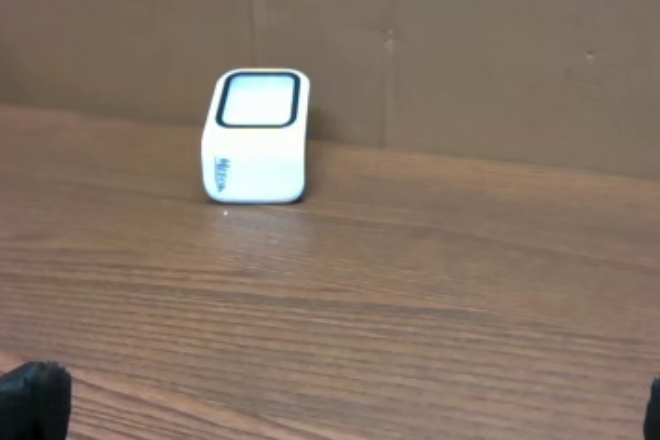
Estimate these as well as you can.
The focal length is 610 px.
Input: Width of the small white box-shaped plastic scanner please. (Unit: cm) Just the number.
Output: 8.7
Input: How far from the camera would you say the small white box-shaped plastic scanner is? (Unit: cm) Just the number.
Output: 52.4
